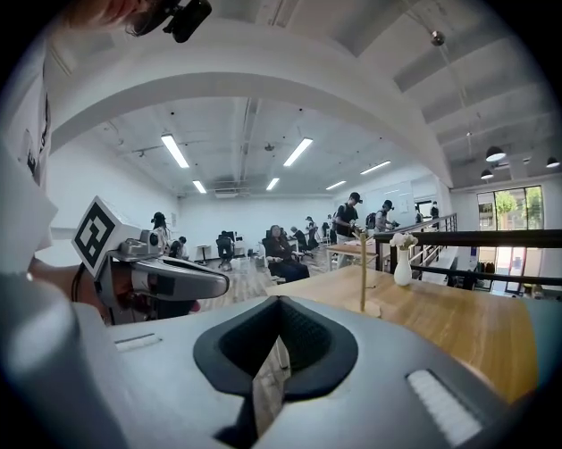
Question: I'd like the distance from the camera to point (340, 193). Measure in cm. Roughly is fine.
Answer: 620 centimetres.

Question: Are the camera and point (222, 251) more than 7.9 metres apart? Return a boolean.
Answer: False

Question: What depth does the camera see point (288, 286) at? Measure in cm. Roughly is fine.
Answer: 86 centimetres.

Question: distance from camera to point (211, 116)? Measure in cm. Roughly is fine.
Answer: 210 centimetres.

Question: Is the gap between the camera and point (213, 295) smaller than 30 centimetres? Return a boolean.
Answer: True

